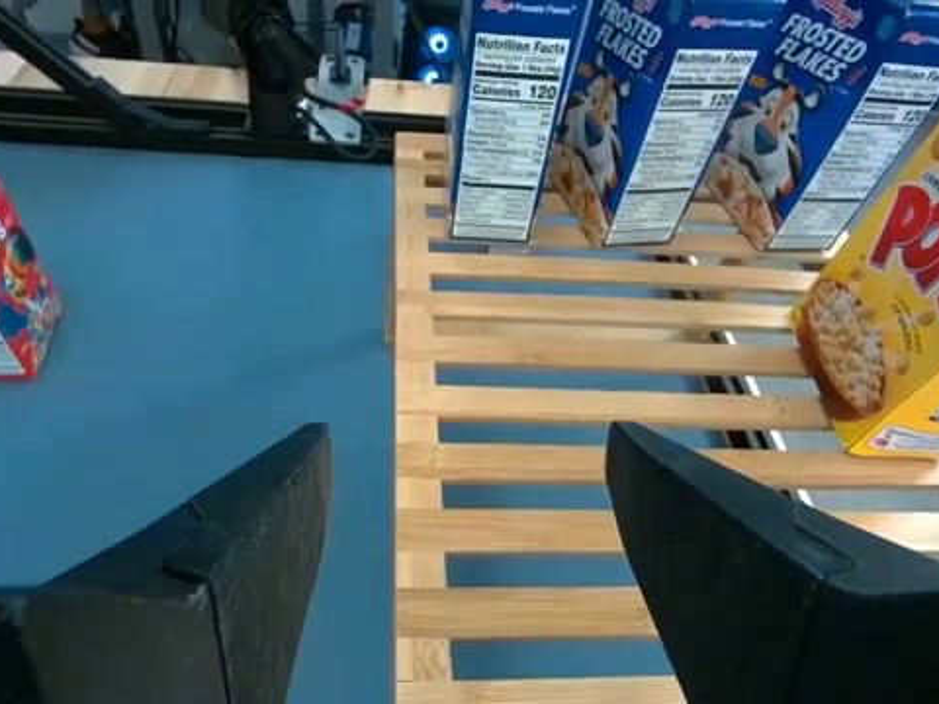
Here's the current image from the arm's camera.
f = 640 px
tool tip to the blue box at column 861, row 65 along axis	7.7 in
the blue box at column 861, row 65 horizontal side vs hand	right
